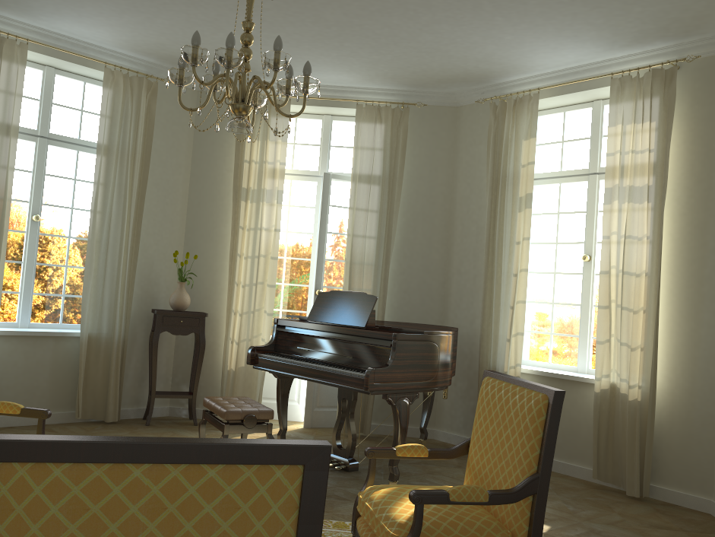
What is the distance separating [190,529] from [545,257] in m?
5.74

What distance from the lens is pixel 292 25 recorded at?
5578 mm

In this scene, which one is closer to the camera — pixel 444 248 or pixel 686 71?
pixel 686 71

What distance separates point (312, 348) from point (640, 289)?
2655 millimetres

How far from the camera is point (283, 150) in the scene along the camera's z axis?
23.0 feet

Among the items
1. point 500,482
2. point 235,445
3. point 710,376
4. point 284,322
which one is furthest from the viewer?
point 284,322

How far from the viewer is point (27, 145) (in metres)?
6.39

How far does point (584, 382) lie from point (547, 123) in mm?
2570

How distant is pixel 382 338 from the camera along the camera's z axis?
4.93 metres

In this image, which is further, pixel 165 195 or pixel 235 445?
pixel 165 195

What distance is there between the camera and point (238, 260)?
6.98 m

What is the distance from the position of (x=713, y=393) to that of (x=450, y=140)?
3.50 metres

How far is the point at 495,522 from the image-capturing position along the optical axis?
2.63m

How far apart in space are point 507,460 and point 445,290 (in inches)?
170

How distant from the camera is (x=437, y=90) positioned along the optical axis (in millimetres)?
7014

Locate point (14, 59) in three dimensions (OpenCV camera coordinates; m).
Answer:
(-2.99, -1.82, 5.82)

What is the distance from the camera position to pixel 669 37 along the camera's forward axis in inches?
208

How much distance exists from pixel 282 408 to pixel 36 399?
7.59ft

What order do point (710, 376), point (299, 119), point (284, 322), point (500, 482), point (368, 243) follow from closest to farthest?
point (500, 482), point (710, 376), point (284, 322), point (368, 243), point (299, 119)

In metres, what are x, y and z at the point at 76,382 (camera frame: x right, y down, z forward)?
(-2.69, 1.09, 6.44)

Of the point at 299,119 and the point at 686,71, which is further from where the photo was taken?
the point at 299,119

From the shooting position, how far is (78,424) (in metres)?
6.37

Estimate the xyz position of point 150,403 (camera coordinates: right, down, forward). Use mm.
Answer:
(-2019, 1317, 6576)
